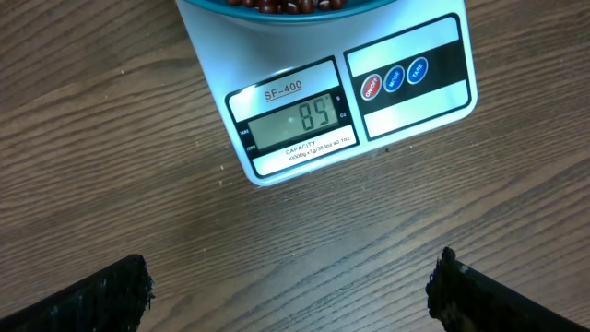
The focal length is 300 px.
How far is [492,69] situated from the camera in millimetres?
195

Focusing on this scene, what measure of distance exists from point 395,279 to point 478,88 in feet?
0.482

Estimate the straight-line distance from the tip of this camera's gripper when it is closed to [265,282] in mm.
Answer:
137

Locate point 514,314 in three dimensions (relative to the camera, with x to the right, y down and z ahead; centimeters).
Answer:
(4.7, 3.2, 6.3)

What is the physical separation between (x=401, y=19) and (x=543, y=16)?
0.335 ft

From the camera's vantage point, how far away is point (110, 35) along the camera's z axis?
18.6 cm

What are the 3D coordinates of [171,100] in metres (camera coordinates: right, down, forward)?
(-0.081, -0.043, 0.195)

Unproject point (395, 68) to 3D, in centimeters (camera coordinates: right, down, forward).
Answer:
(5.8, -5.8, 17.6)

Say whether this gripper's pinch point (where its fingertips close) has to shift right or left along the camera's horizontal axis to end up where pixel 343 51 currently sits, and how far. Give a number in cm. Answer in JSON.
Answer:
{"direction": "right", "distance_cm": 2.8}

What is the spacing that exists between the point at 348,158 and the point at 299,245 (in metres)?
0.072

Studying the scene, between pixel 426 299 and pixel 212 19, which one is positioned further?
pixel 426 299

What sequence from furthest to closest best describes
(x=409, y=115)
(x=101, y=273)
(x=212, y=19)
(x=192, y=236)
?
(x=192, y=236), (x=409, y=115), (x=212, y=19), (x=101, y=273)

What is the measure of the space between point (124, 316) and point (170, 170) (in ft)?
0.429

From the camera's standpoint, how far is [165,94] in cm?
19.4

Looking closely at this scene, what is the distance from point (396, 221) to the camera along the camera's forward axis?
214 millimetres

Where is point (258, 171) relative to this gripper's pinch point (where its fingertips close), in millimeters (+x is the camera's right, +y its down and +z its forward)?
(-23, -31, 94)

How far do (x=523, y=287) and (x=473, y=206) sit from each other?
8.0cm

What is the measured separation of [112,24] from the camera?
0.185 metres

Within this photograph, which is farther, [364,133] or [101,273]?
[364,133]

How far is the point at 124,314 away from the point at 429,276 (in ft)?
0.677

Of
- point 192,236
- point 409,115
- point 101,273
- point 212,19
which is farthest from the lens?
point 192,236

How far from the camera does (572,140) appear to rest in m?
0.205

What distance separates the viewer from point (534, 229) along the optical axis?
21.7 cm

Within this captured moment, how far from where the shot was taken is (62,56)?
7.40 inches

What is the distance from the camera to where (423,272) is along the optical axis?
222 millimetres

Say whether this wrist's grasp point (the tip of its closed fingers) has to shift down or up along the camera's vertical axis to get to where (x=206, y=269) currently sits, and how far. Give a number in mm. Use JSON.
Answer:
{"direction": "down", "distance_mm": 41}

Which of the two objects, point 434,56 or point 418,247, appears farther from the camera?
point 418,247
